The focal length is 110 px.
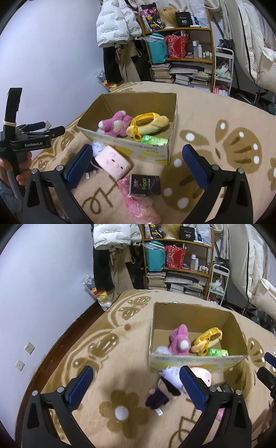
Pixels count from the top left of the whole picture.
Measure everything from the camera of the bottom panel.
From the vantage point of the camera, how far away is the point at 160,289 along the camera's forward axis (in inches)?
42.24

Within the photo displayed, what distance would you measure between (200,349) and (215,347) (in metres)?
0.094

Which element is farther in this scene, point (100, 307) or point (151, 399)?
point (100, 307)

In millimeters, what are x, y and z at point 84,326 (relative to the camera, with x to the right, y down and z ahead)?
(-612, -121, 1150)

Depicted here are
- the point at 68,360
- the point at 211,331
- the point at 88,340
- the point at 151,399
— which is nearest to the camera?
the point at 151,399

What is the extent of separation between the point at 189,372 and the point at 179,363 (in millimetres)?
106

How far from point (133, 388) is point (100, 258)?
1.043 metres

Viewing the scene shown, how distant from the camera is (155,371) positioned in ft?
0.836

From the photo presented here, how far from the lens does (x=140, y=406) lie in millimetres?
209

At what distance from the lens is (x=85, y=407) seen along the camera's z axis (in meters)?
0.204

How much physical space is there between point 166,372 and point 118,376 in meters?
0.125

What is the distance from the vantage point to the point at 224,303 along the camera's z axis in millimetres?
1008

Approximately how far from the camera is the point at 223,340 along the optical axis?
0.848 feet

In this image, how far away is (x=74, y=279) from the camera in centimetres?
84.0

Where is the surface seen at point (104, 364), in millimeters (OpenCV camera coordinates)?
(-91, 80, 288)

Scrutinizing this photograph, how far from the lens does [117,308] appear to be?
0.488 m

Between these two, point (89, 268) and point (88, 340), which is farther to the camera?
point (89, 268)
